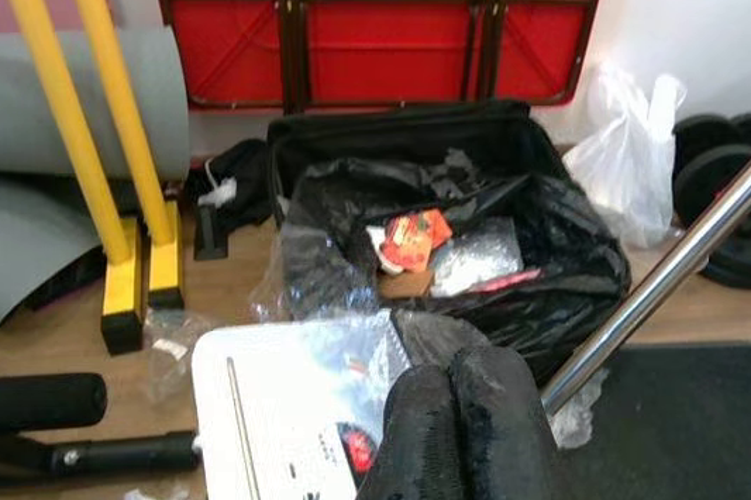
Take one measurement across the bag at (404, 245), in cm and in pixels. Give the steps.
Physical size ≈ 50.1 cm
Edges: (278, 251), (612, 237)
Size in the image = √((612 - 278)² + (251 - 237)²) = 334 px
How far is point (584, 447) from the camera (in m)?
0.86
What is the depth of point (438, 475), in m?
0.07
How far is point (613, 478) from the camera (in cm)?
82.3
